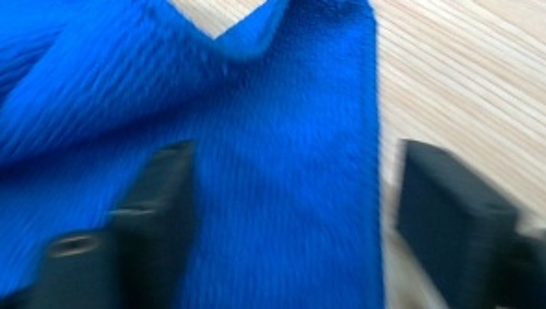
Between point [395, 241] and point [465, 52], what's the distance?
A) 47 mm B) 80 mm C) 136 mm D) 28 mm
B) 80 mm

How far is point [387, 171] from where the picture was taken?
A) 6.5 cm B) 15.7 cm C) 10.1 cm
C) 10.1 cm

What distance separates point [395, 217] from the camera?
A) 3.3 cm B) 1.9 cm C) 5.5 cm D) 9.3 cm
D) 9.3 cm

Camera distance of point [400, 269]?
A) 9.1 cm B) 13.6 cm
A) 9.1 cm

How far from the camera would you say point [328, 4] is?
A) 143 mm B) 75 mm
A) 143 mm

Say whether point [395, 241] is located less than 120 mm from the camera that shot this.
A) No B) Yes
B) Yes

